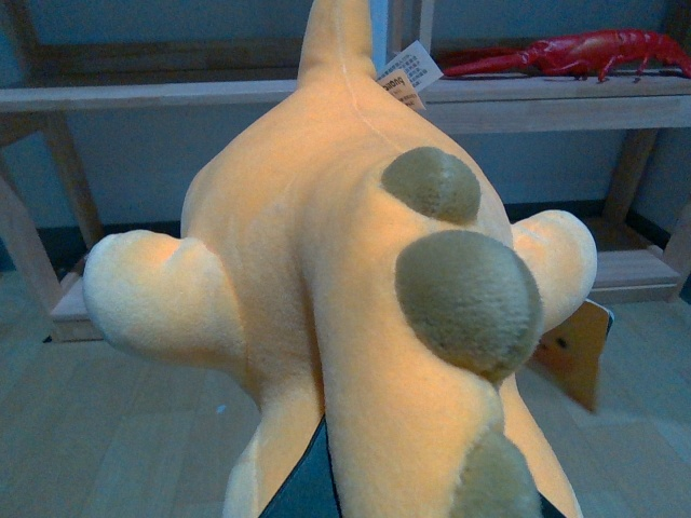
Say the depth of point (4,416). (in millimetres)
758 mm.
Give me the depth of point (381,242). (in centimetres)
6.6 cm.
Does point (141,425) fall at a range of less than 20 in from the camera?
No.
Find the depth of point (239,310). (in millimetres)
121 mm.
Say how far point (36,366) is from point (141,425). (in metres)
0.301 m.
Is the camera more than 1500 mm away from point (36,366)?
No.
